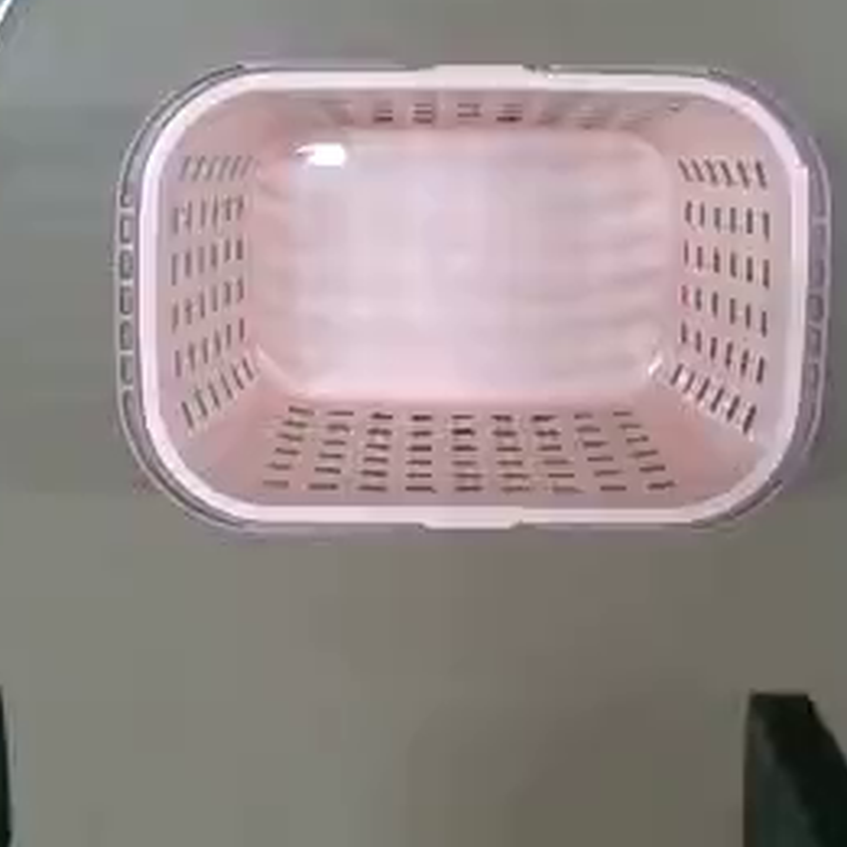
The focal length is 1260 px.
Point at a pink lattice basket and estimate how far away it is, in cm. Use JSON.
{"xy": [475, 468], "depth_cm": 60.9}
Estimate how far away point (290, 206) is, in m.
0.695
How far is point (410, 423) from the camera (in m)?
0.678
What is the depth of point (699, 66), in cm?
69.7
